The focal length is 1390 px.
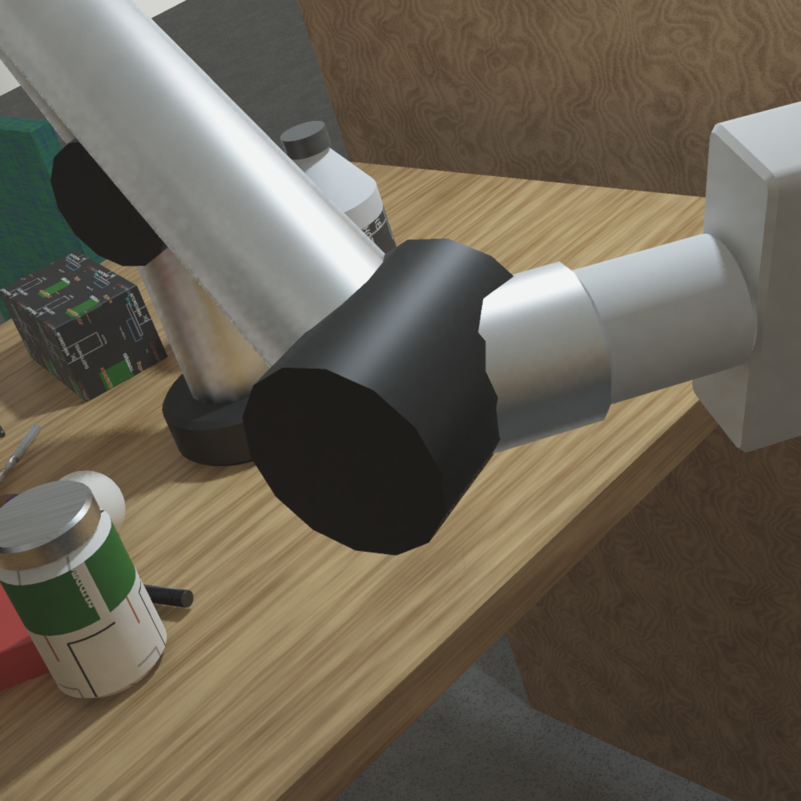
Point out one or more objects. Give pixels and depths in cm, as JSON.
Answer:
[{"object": "box", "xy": [84, 324], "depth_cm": 100.0}]

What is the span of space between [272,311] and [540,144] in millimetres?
762

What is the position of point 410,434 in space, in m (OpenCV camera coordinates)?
(0.003, 0.011, 0.458)

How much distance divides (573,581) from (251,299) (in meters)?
1.126

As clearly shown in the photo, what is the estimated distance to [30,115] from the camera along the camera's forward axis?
5.202 m

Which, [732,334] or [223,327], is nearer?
[732,334]

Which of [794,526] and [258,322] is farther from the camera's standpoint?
[794,526]

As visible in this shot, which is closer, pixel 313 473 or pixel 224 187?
pixel 313 473

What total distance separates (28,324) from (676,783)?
1004 millimetres

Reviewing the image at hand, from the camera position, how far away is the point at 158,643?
725mm

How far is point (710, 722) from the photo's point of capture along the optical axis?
5.111 feet

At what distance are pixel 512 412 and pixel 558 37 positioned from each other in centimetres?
72.8

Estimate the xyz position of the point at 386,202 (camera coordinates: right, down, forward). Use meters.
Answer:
(-0.012, -0.168, 1.179)

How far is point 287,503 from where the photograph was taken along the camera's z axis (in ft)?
1.681

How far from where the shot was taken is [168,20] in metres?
5.874

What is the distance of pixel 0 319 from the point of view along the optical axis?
3550mm

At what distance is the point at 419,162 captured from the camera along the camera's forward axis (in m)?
1.368

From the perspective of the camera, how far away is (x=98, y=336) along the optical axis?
3.310 feet
